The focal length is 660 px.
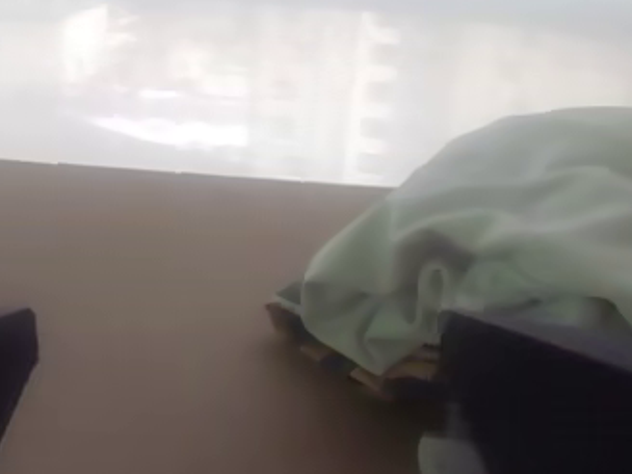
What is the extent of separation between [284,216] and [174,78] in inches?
12.57

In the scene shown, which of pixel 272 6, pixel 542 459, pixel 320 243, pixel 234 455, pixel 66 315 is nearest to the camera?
pixel 542 459

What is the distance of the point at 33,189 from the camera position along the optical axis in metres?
0.499

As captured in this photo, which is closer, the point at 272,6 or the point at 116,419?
the point at 116,419

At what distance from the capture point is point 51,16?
70.1cm

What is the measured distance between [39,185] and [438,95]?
0.457m

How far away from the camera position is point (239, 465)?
0.885ft

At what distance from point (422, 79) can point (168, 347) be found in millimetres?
507

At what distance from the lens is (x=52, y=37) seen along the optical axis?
712 millimetres

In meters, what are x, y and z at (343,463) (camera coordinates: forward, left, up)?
(0.277, -0.014, -0.099)

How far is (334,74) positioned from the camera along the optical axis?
73.6 centimetres

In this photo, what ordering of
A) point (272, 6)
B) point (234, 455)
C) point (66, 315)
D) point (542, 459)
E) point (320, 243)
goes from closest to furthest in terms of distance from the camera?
point (542, 459) < point (234, 455) < point (66, 315) < point (320, 243) < point (272, 6)

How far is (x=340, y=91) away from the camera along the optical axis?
0.746m

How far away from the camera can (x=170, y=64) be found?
730 mm

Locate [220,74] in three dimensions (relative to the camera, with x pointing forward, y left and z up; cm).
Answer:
(73.6, 10.8, 18.6)

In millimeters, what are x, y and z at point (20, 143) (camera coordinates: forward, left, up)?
(768, 370, 112)

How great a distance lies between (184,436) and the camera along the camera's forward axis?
0.922ft

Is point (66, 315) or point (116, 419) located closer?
point (116, 419)

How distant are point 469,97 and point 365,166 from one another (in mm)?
149

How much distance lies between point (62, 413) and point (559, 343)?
0.844 ft

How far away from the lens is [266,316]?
1.235ft

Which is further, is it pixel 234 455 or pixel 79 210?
pixel 79 210

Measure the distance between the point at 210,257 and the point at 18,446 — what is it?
0.202 m
